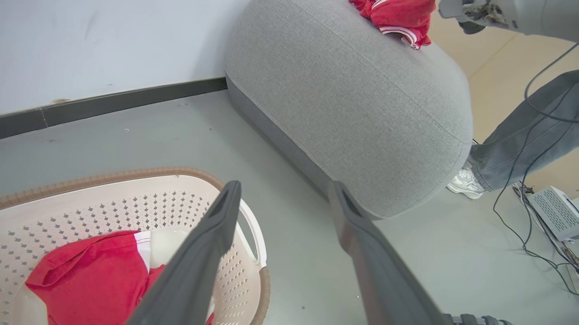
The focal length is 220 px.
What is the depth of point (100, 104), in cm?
44.3
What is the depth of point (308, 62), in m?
0.410
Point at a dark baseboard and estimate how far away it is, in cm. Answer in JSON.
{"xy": [126, 102], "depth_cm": 48.5}
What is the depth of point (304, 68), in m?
0.417
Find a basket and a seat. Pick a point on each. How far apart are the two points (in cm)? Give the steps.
Basket: pixel (135, 174), depth ≈ 26.3 cm
Seat: pixel (352, 104), depth ≈ 39.3 cm
Offset across the image ≈ 31.9 cm
Depth offset = 39.3 - 26.3 = 13.0 cm
Total distance = √(offset across the image² + depth offset²) = √(31.9² + 13.0²) = 34.4 cm
